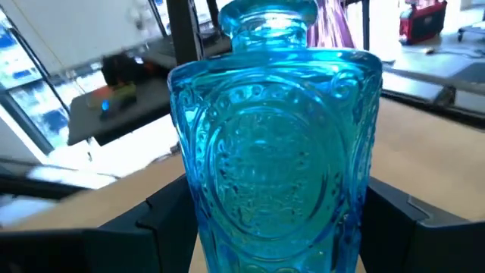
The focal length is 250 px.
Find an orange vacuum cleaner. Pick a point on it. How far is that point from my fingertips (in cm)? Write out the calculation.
Where the fingertips would meet: pixel (270, 178), depth ≈ 10.9 cm
Orange vacuum cleaner: pixel (423, 17), depth ≈ 279.9 cm
Ahead = object depth - fingertip depth = 279.9 - 10.9 = 269.0 cm
Right of the fingertips ≈ 201.5 cm
Down from the fingertips ≈ -138.4 cm
Straight-line distance = √(ahead² + right² + down²) = √(269.0² + 201.5² + (-138.4)²) = 363.5 cm
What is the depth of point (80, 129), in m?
0.675
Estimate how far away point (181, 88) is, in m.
0.065
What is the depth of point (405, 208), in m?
0.068
